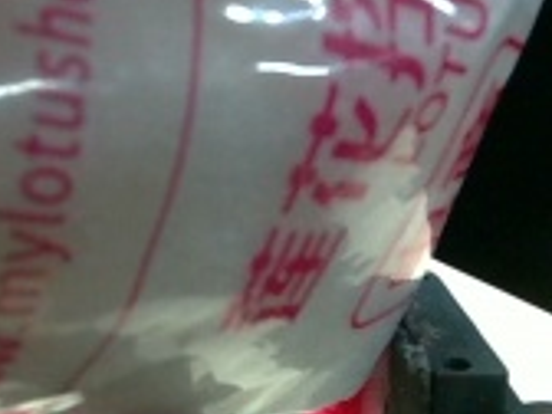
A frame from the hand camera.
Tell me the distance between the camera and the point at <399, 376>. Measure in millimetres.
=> 80 mm
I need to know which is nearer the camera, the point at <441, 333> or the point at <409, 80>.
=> the point at <409, 80>
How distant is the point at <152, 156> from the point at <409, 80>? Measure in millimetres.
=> 22 mm
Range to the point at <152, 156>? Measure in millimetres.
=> 51 mm
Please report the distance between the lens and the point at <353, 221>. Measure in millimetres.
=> 63 mm
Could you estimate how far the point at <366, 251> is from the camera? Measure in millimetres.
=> 66 mm
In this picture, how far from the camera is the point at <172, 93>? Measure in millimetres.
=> 50 mm
